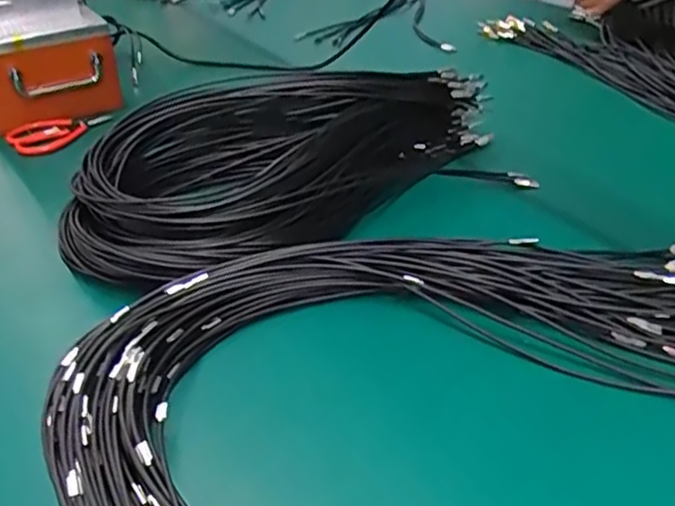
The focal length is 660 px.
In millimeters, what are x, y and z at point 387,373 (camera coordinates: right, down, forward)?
(38, 92, 511)

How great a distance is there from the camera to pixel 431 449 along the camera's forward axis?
49.7cm

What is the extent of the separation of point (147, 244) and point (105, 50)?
15.26 inches

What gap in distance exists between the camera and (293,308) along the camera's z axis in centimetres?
53.3

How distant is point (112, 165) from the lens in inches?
24.14

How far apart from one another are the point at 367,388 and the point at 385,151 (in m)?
0.276

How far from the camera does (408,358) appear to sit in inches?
20.34

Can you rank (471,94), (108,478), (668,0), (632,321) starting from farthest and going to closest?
(668,0)
(471,94)
(632,321)
(108,478)

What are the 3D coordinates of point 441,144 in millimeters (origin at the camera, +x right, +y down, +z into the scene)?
(116, -122, 751)

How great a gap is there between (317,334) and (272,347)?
0.123ft

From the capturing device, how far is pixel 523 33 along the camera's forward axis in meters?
1.079

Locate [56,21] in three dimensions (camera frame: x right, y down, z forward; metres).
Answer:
(-0.352, -0.290, 0.808)

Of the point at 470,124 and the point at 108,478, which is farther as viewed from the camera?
the point at 470,124

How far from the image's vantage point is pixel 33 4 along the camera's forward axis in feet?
2.835

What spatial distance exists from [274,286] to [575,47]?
72.5cm

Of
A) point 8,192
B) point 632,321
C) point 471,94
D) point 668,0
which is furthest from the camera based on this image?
point 668,0

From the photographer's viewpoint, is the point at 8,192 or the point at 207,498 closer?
the point at 207,498

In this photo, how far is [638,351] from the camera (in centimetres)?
49.7

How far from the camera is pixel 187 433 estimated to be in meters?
0.459

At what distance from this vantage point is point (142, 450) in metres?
0.387

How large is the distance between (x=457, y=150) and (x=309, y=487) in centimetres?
42.7

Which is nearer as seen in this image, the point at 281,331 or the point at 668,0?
the point at 281,331

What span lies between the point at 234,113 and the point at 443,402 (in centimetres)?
37.3
